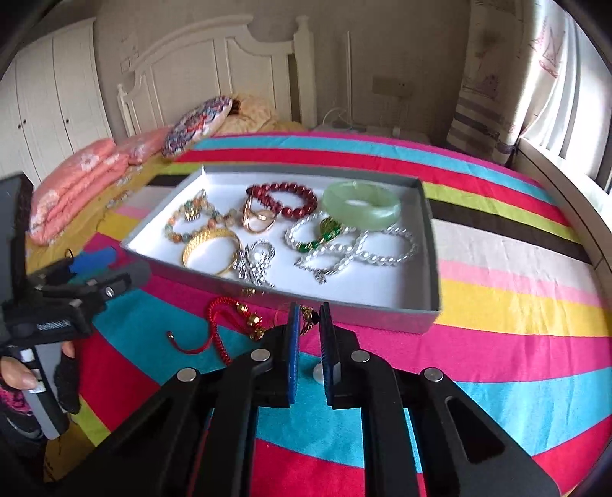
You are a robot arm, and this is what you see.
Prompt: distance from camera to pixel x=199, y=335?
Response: Maybe 15.7 cm.

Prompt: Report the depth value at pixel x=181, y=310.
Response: 17.3 cm or so.

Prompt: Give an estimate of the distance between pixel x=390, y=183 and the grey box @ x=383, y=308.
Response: About 16.7 cm apart.

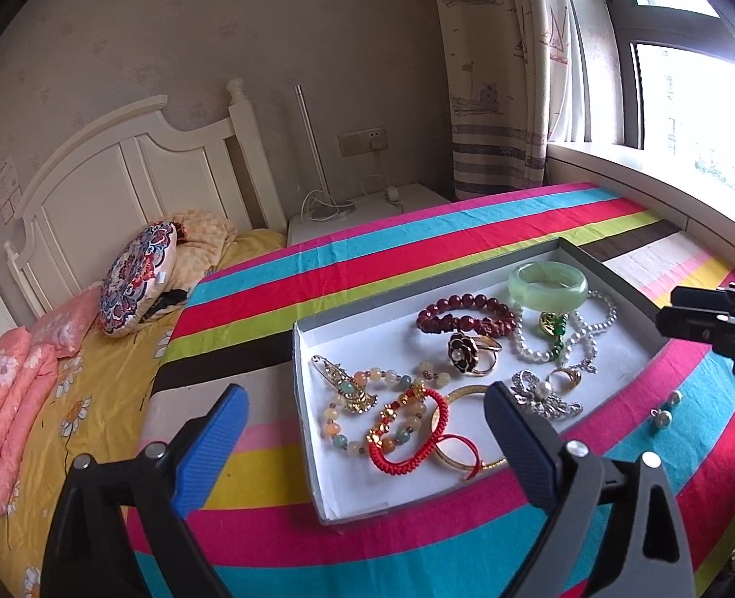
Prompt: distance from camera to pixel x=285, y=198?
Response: Maybe 103.1 cm.

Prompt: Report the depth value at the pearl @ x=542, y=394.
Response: 16.5 cm or so.

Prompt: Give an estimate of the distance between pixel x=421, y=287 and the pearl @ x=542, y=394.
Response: About 14.0 cm apart.

